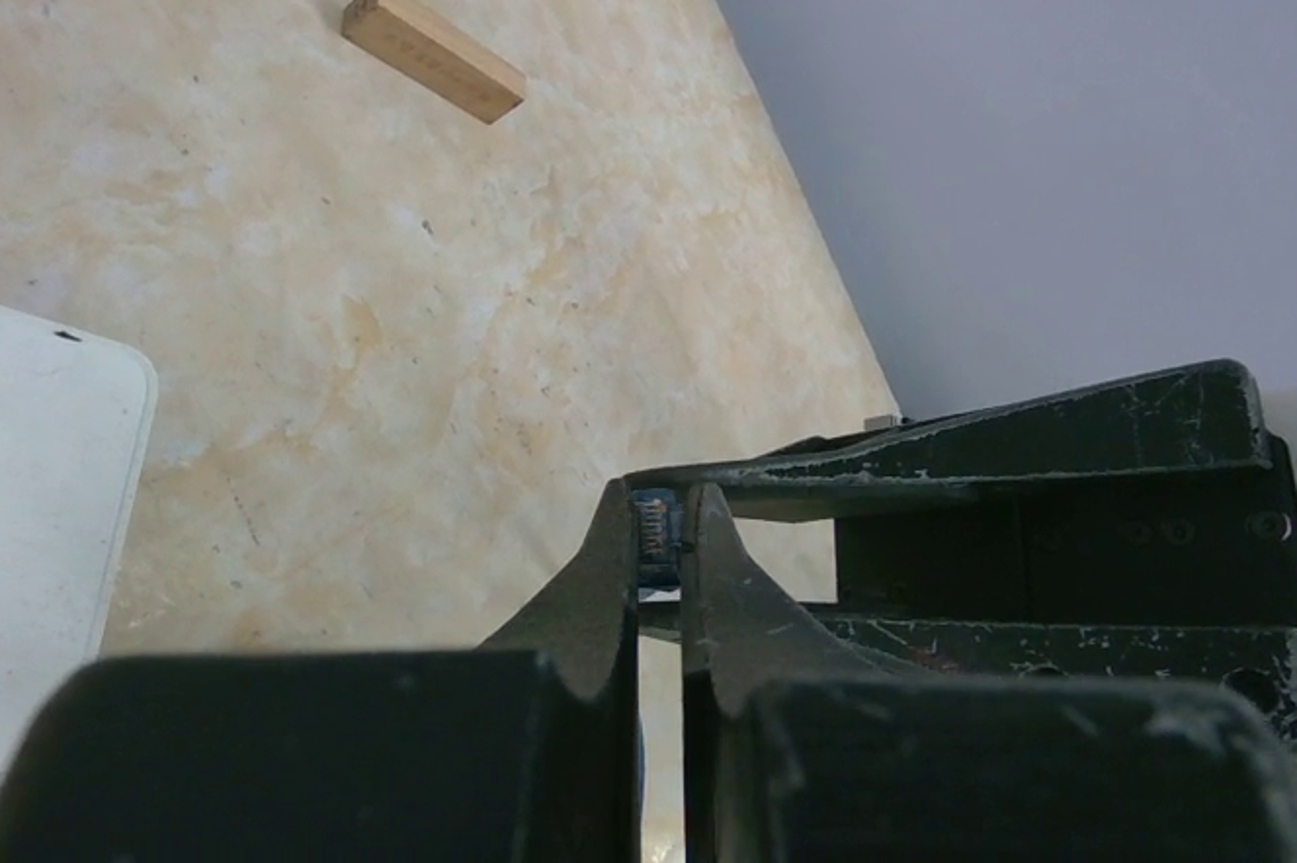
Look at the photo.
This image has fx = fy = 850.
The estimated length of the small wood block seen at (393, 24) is 76 mm.
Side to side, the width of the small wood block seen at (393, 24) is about 28 mm.
